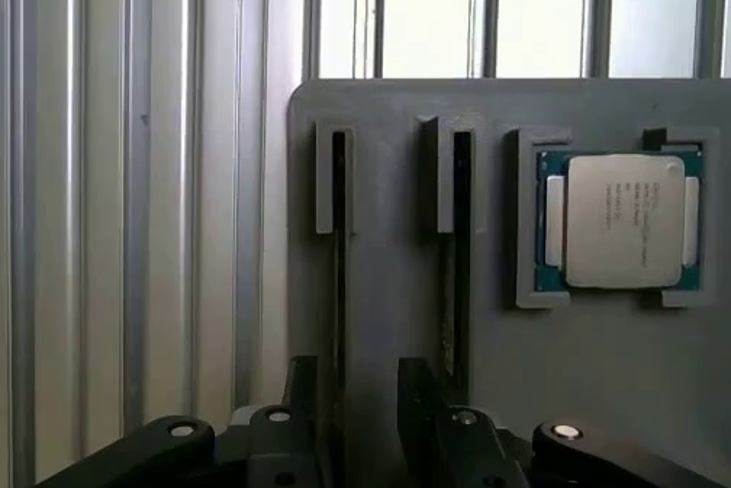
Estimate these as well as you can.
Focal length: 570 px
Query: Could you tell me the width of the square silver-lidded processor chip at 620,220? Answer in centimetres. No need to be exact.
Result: Just about 4 cm.
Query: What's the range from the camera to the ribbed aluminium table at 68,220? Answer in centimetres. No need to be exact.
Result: Close to 20 cm.
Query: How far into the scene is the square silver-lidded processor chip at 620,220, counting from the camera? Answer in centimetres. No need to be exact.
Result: It's roughly 18 cm from the lens.
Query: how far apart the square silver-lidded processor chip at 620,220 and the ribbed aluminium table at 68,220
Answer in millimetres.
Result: Around 185 mm.
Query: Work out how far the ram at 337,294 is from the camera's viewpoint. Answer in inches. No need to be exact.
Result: Looks like 7 in.
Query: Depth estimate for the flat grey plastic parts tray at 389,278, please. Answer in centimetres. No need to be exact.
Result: About 20 cm from the camera.
